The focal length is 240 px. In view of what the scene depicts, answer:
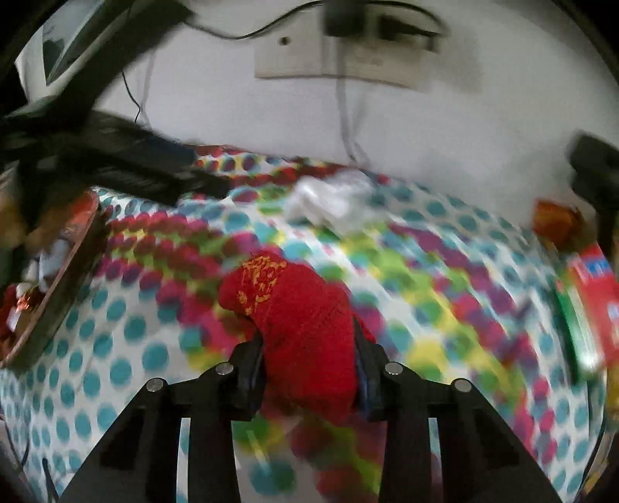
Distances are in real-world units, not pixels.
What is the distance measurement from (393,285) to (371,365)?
0.096 m

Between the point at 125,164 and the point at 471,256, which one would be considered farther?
the point at 471,256

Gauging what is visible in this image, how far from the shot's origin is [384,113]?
20.1cm

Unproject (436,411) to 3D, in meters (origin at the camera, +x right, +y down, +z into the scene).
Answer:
(0.044, 0.052, 0.062)

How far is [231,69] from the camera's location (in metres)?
0.204

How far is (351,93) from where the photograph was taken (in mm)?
196

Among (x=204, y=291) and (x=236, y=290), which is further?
(x=204, y=291)

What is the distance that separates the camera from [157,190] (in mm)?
98

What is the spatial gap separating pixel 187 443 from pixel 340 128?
306 millimetres

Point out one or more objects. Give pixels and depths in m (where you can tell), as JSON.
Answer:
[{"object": "table", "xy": [116, 348], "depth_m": 0.132}, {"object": "red tray", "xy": [58, 294]}, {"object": "red sock", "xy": [298, 310], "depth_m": 0.092}]

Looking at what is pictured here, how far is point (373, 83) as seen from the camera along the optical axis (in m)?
0.181

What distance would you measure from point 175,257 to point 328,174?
18.1 centimetres

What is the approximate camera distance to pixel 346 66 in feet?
0.560

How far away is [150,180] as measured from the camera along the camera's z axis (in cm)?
9.2

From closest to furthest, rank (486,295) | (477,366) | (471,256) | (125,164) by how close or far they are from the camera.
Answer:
(125,164) → (477,366) → (486,295) → (471,256)

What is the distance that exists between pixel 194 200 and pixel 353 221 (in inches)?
7.14

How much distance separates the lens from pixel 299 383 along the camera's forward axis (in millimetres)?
81

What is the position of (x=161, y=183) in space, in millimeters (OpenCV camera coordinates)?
(-74, -40, 98)
